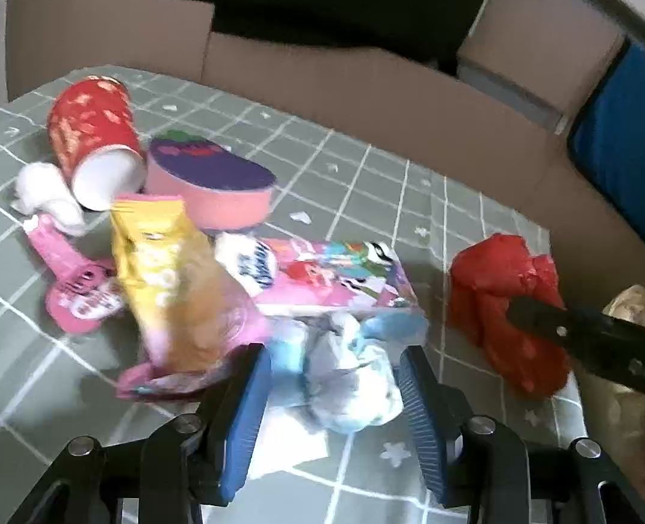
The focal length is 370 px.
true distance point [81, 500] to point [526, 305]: 8.2 inches.
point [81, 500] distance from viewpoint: 1.9 inches.
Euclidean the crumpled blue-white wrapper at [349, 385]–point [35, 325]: 6.0 inches.
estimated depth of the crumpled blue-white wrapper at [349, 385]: 5.3 inches.
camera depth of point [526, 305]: 7.2 inches.
